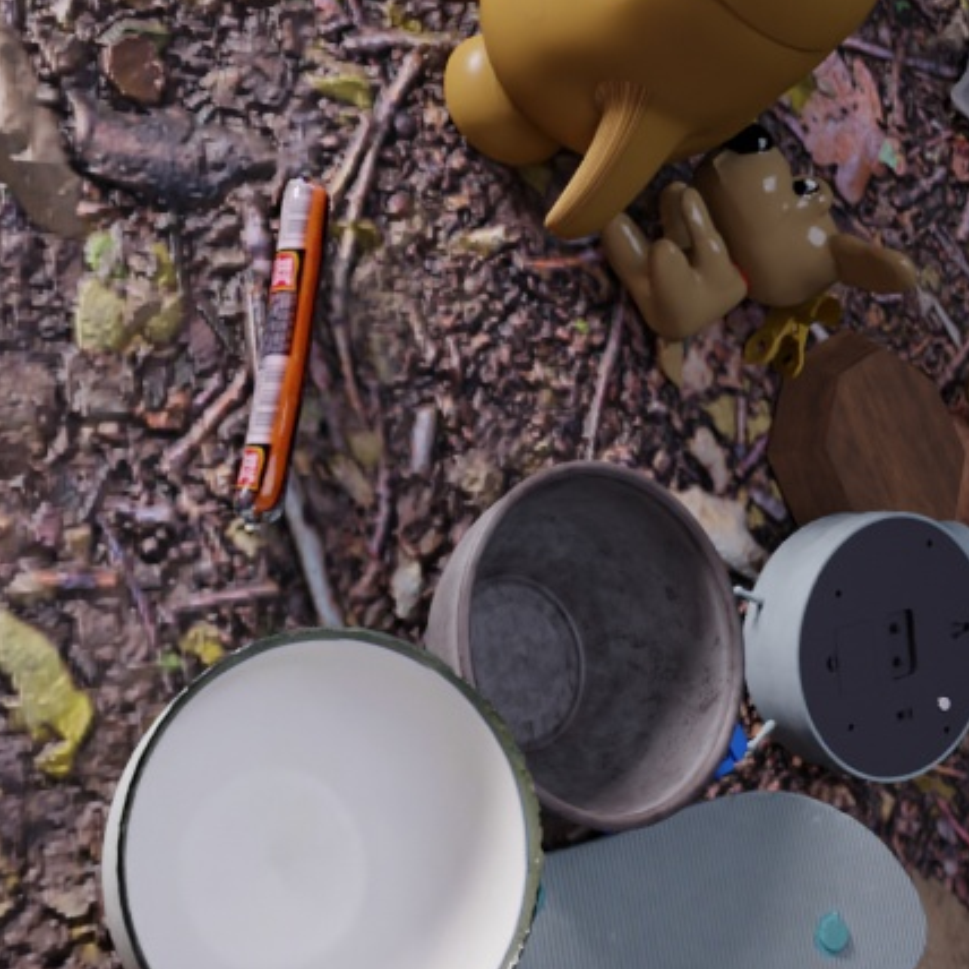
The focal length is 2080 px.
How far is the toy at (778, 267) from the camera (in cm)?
95.7
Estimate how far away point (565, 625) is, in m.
0.802
